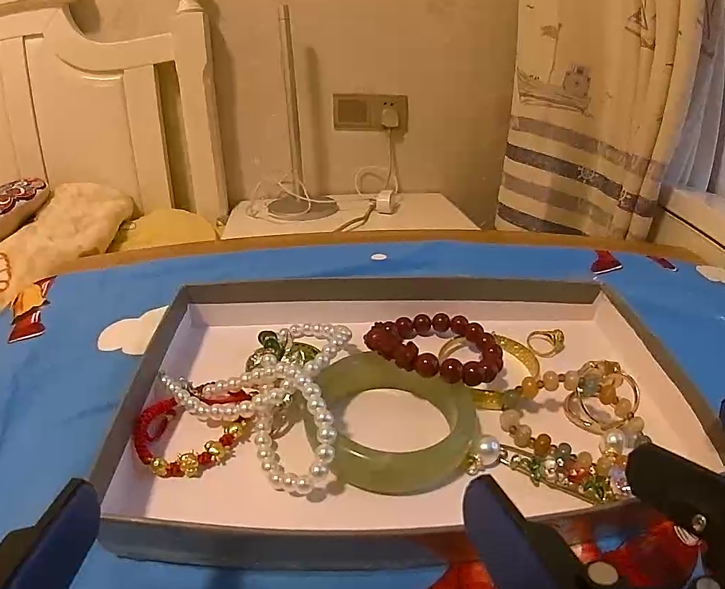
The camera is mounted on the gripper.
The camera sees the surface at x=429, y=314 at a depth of 0.283m.
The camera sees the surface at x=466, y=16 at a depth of 0.897m.
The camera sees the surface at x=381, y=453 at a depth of 0.165m.
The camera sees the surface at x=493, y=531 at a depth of 0.091m.
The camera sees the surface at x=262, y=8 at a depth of 0.830m.
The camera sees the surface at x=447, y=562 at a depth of 0.139m.
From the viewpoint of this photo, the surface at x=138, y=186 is 0.932m away.
